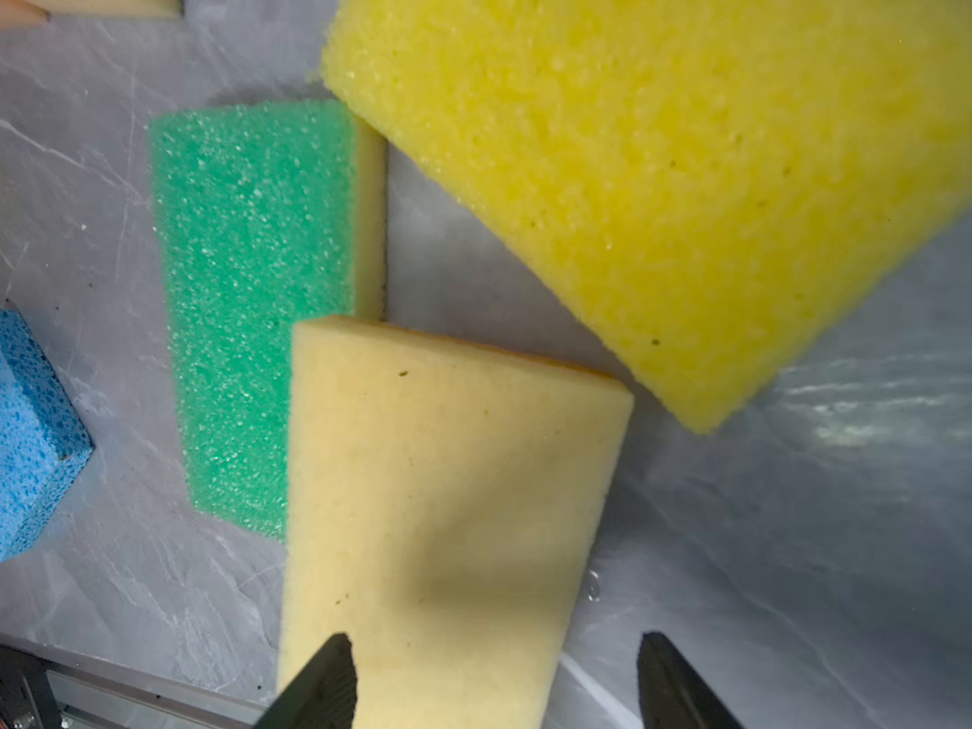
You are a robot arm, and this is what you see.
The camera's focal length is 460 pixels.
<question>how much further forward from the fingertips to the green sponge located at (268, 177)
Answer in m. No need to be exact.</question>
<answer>Around 0.07 meters.</answer>
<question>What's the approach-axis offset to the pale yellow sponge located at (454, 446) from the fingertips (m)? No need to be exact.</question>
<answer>Around 0.02 meters.</answer>
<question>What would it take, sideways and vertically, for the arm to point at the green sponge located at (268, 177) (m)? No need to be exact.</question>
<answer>0.06 meters to the left, 0.08 meters up.</answer>
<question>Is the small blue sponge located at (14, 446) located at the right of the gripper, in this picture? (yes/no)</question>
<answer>No.</answer>
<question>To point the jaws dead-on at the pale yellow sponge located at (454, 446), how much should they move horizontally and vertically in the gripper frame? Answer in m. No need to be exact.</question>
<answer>0.01 meters to the left, 0.03 meters up.</answer>
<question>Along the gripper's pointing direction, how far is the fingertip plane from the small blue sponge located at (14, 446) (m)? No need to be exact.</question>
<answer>Around 0.13 meters.</answer>
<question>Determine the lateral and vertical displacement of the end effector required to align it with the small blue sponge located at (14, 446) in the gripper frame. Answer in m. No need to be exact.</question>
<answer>0.23 meters to the left, 0.03 meters down.</answer>
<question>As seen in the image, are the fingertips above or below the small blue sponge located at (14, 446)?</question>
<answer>Below.</answer>
